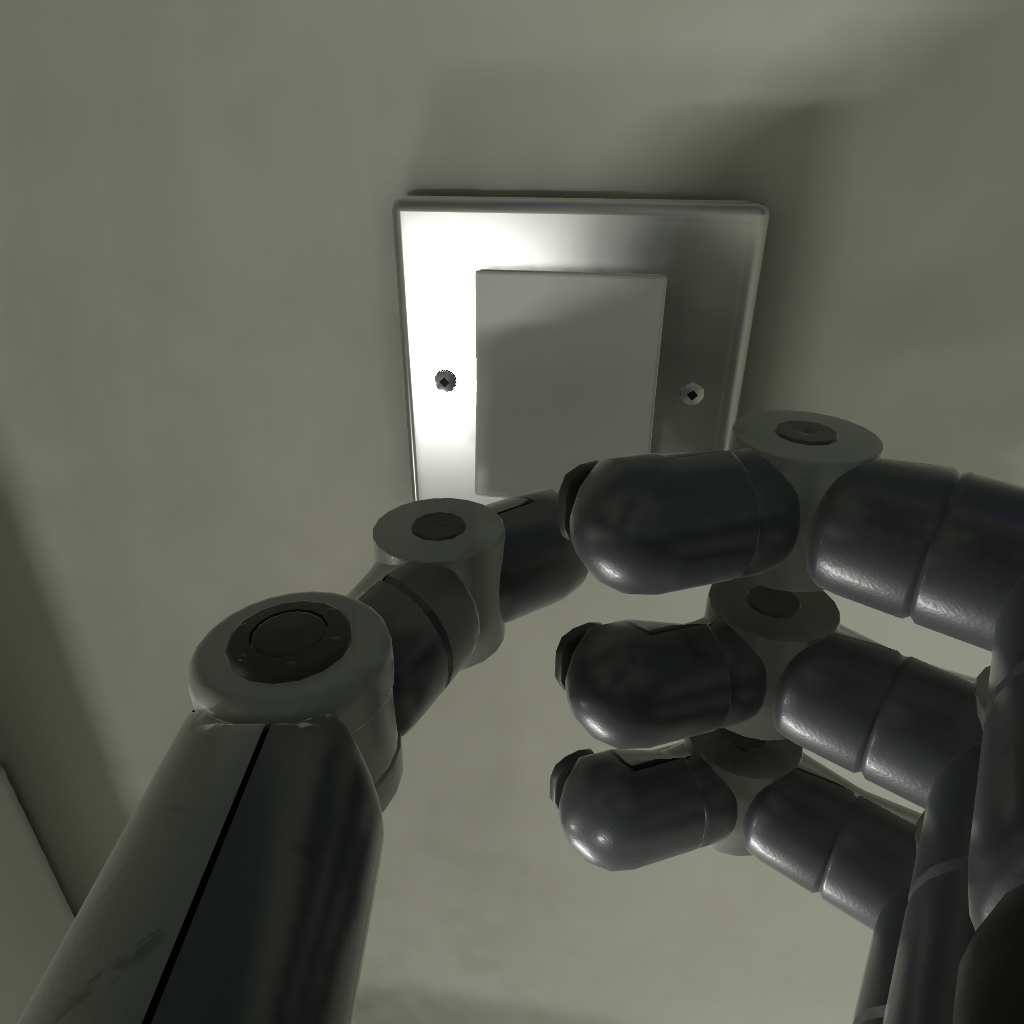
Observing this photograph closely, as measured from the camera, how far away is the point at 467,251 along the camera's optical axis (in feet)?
0.542

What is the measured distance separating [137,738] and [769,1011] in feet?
0.947

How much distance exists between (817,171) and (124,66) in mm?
162

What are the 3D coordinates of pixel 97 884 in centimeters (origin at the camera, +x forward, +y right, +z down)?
(7.4, -4.4, 3.9)

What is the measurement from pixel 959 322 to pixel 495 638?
13.0 cm

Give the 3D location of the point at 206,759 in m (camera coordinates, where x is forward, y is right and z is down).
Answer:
(0.083, -0.036, 0.029)

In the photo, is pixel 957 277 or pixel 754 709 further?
pixel 957 277

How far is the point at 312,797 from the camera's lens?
0.081 m

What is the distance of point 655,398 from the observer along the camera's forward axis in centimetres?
17.5

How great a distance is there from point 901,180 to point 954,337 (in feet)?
0.128

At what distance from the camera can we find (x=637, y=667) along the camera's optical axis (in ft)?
0.352

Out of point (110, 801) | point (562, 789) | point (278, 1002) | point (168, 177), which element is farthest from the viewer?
point (110, 801)

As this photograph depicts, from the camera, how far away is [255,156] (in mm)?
171

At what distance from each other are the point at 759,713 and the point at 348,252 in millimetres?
143

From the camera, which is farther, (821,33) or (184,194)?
(184,194)

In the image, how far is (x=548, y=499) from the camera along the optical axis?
0.486ft

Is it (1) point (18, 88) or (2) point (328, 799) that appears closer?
(2) point (328, 799)

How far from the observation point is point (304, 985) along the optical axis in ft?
0.219

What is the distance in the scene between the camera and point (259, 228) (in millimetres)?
179

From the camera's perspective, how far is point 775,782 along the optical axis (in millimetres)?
124

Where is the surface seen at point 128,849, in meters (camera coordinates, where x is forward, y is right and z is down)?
(0.075, -0.041, 0.036)

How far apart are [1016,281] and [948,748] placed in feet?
0.385

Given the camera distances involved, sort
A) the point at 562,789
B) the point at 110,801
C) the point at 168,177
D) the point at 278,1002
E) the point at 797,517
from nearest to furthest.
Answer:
the point at 278,1002
the point at 797,517
the point at 562,789
the point at 168,177
the point at 110,801
